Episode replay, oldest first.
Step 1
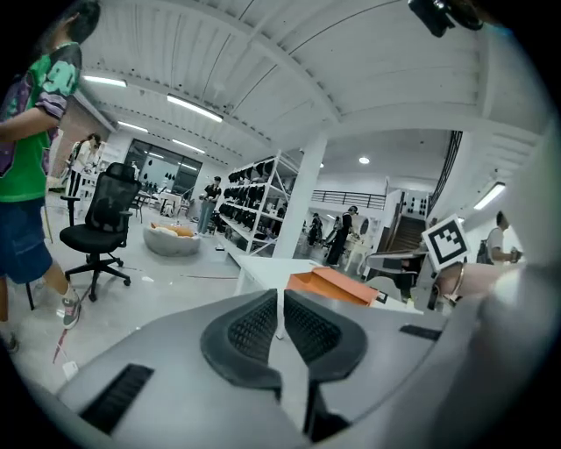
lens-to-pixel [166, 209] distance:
3.92 m
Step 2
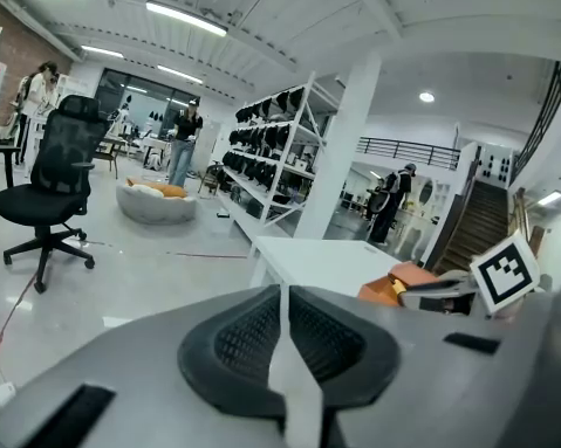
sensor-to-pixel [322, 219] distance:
1.97 m
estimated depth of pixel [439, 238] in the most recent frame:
2.33 m
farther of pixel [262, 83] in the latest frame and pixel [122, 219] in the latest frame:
Pixel [262, 83] in the latest frame
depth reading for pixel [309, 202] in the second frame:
1.97 m
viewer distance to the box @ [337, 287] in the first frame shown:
0.42 m
